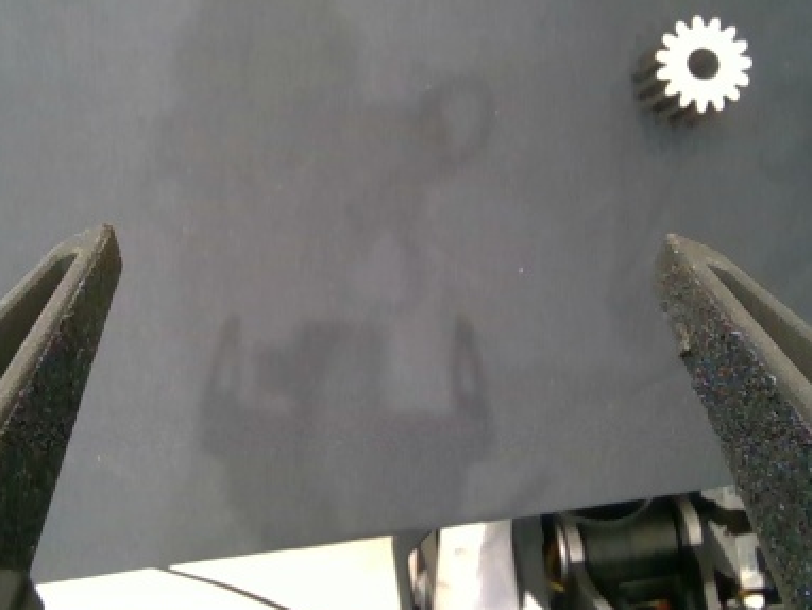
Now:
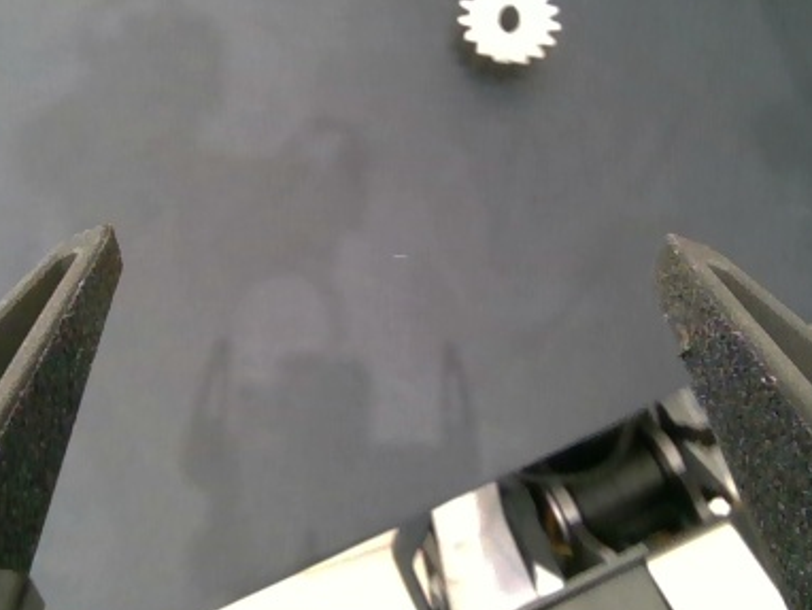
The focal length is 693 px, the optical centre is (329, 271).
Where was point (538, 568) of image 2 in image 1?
[529, 597]
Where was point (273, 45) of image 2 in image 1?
[454, 29]
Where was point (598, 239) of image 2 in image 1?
hidden
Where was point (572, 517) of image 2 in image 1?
[576, 558]
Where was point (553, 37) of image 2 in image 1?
[739, 91]
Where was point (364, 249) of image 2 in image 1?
[489, 254]
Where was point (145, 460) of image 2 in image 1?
[226, 397]
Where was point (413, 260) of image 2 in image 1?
[534, 277]
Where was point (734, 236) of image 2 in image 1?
out of view
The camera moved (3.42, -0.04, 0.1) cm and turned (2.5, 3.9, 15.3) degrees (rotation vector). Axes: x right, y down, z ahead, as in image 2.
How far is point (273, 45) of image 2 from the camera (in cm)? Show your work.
Same point in image 1: (454, 29)
Lens distortion: small
Without the rotation = (454, 29) rotated by (-2.5, -3.9, -15.3) degrees = (342, 46)
Shift in x = 342 - 273 = 69 px
Pixels from centre = 342 - 329 = 13 px
Depth = (focal length * move right - pixels from centre * move ahead) / shift = (693 * 3.42 - 13 * 0.1) / 69 = (2370.06 - 1.3) / 69 = 2368.76 / 69 = 34.3 cm
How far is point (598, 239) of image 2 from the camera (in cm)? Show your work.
Same point in image 1: hidden, so can't triangulate
Estimated depth: about 33.9 cm
